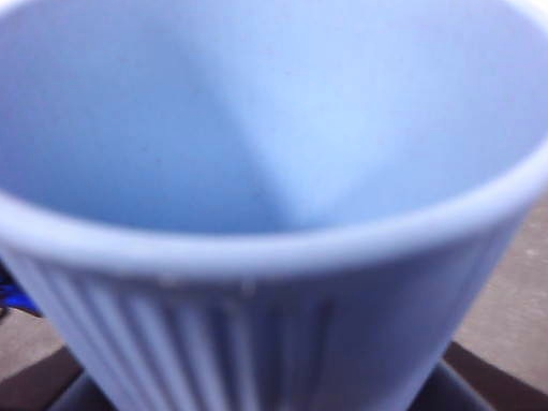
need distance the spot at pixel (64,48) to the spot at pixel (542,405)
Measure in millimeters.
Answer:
About 102 millimeters
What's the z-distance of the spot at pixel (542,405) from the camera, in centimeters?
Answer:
About 6.4 centimeters
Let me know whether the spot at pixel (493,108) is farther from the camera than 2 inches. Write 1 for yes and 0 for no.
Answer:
1
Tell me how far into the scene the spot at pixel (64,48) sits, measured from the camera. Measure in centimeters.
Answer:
About 9.7 centimeters
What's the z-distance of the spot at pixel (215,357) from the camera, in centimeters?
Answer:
About 6.2 centimeters
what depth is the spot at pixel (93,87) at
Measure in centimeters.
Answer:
About 10.3 centimeters
